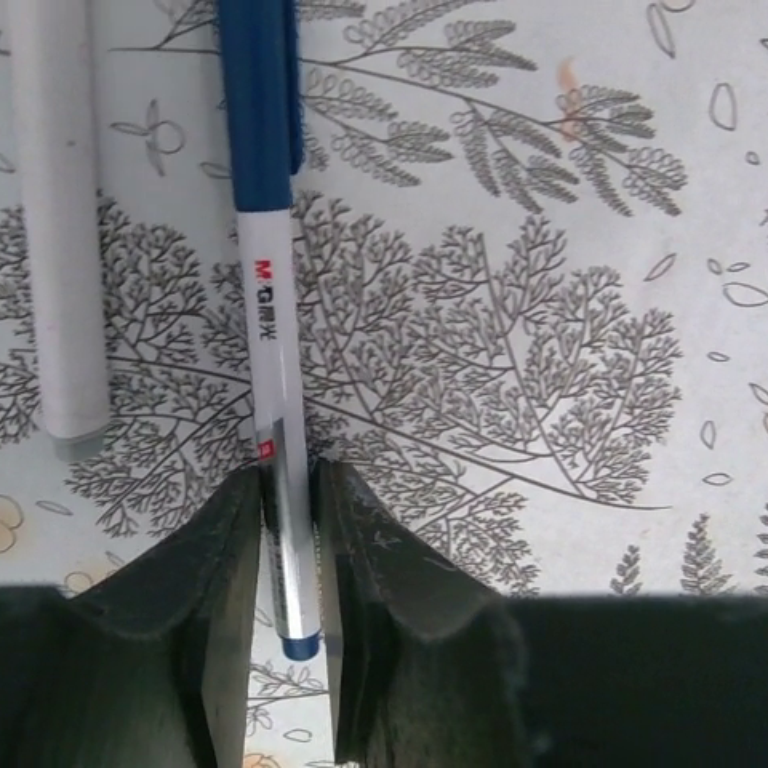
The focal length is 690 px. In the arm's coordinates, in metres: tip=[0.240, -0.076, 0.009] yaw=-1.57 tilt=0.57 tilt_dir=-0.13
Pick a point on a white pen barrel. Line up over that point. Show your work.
White pen barrel: pixel (69, 100)
Going straight down, the gripper lands at: (295, 477)
Offset right in the picture ≈ -0.040 m
Offset up in the picture ≈ 0.075 m
Picture right, in the arm's axes = (cos(yaw), sin(yaw)) = (cos(-1.57), sin(-1.57)) = (0.001, -1.000)
Picture up, in the arm's axes = (-sin(yaw), cos(yaw)) = (1.000, 0.001)
Move = offset right * picture right + offset up * picture up = -0.040 * (0.001, -1.000) + 0.075 * (1.000, 0.001) = (0.075, 0.040) m
Target = tip + move = (0.240, -0.076) + (0.075, 0.040) = (0.315, -0.036) m
Distance to move = sqrt(0.075^2 + 0.040^2) = 0.085 m
Already lined up (within 0.02 m)? 0.085 >= 0.02, so no
